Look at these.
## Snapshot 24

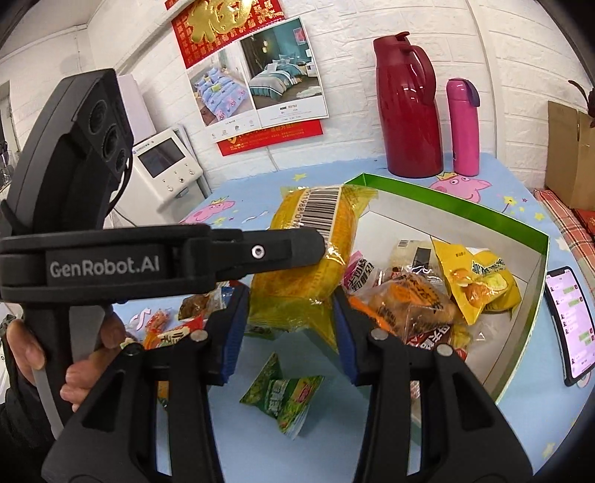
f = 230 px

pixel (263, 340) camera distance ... 8.9 inches
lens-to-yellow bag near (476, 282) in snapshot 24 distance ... 5.1 inches
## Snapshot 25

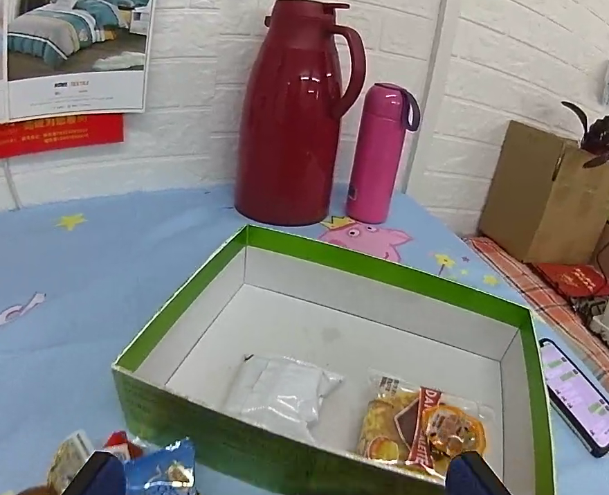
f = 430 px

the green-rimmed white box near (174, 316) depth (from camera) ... 11.8 inches
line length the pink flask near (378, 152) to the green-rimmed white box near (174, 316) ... 14.8 inches
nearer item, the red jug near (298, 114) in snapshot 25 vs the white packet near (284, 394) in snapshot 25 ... the white packet
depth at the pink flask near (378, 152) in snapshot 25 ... 22.3 inches
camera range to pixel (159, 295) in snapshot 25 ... 16.0 inches
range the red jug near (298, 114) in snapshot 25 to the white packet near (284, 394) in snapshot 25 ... 14.3 inches
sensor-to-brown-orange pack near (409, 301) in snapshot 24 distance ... 5.2 inches
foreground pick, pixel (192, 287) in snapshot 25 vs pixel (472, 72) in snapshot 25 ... pixel (192, 287) in snapshot 25
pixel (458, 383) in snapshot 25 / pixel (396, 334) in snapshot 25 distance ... 3.0 inches
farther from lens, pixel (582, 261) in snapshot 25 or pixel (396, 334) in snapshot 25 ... pixel (582, 261) in snapshot 25
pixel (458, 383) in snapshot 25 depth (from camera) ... 13.7 inches
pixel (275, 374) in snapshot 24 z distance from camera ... 6.5 inches
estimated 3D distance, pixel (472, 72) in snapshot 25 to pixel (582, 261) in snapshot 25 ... 18.8 inches
